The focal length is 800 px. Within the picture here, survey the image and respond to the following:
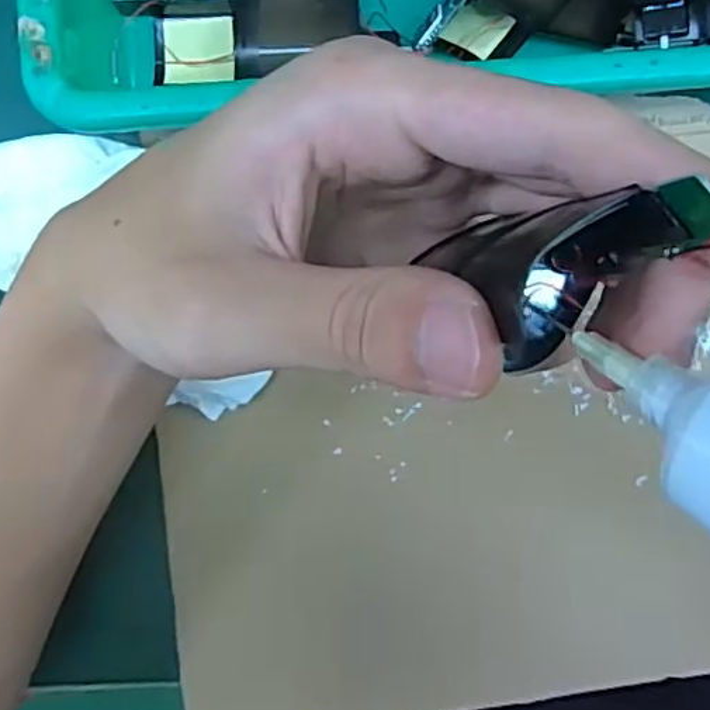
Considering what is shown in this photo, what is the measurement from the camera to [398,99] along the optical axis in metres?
0.137

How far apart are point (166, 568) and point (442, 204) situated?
0.195m

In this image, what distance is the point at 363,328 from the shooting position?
5.34 inches

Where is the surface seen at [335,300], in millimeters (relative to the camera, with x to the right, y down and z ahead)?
(-3, -10, 138)

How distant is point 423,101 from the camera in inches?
5.35

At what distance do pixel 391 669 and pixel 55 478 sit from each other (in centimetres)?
14.7

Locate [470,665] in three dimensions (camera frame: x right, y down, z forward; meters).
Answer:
(0.041, 0.102, 0.307)

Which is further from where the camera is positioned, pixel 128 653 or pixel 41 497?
pixel 128 653

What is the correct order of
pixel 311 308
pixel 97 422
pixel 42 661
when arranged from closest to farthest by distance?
pixel 311 308, pixel 97 422, pixel 42 661

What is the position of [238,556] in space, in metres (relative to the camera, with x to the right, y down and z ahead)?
(-0.040, 0.067, 0.313)

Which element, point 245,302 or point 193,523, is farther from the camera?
point 193,523

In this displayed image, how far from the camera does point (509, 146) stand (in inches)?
5.21

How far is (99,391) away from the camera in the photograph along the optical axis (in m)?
0.216

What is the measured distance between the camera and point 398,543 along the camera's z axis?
1.011 ft

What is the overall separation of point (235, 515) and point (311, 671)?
60 millimetres

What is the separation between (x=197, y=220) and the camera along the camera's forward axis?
0.157 m

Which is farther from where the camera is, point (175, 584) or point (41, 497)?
point (175, 584)

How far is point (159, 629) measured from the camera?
315 millimetres

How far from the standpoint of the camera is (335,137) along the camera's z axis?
14.4 cm

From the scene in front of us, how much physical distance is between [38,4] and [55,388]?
11.0cm

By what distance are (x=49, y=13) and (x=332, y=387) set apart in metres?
0.157

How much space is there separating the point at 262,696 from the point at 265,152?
228 millimetres

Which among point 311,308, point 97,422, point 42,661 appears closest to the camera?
point 311,308
